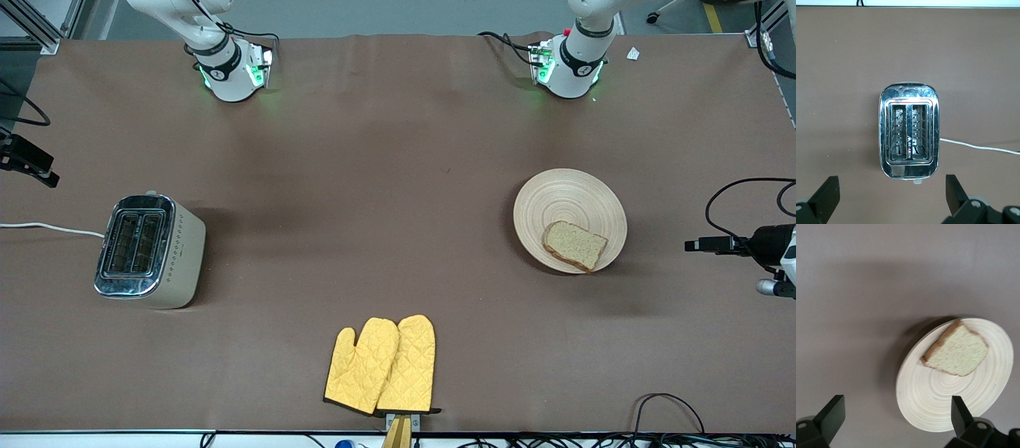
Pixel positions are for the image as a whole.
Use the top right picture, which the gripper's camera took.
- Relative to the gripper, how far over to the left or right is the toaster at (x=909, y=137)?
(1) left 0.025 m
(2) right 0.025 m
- 2
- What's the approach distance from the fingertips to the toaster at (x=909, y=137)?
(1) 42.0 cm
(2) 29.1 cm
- 2
